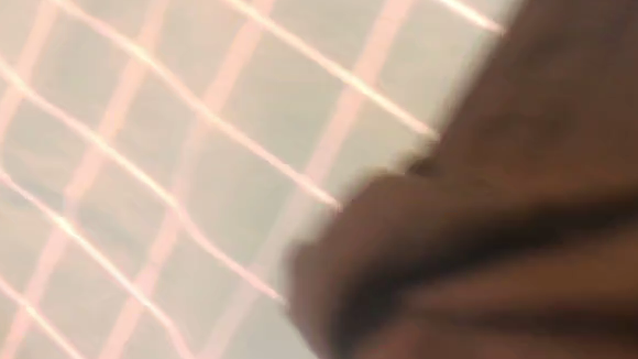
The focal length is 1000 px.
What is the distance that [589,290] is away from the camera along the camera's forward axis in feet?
0.898

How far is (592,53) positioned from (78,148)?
24.0 cm

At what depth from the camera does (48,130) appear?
17.98 inches

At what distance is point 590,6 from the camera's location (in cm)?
28.8

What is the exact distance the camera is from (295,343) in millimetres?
355

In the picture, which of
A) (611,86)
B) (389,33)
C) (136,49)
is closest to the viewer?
(611,86)

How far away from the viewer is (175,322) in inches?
15.60

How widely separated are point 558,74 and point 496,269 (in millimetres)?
61

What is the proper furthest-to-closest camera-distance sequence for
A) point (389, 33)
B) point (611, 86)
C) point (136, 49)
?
point (136, 49) > point (389, 33) > point (611, 86)

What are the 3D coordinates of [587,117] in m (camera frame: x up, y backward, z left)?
(0.018, -0.283, -0.077)

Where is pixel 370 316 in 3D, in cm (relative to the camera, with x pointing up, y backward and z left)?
(-4.5, -32.4, -1.6)

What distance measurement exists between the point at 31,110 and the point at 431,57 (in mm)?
210

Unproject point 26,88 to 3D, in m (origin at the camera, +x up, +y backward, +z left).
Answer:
(0.039, -0.469, 0.126)

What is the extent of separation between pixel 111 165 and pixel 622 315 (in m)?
0.236

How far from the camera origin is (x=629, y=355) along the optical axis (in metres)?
0.266

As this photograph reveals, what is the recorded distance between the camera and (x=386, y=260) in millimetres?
316

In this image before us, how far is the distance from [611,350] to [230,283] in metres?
0.159

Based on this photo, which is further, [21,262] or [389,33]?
[21,262]

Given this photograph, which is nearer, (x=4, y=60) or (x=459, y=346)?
(x=459, y=346)

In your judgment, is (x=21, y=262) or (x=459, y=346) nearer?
(x=459, y=346)

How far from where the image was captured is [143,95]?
42.0cm

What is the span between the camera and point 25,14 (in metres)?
0.474

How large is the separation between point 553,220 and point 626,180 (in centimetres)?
2.5
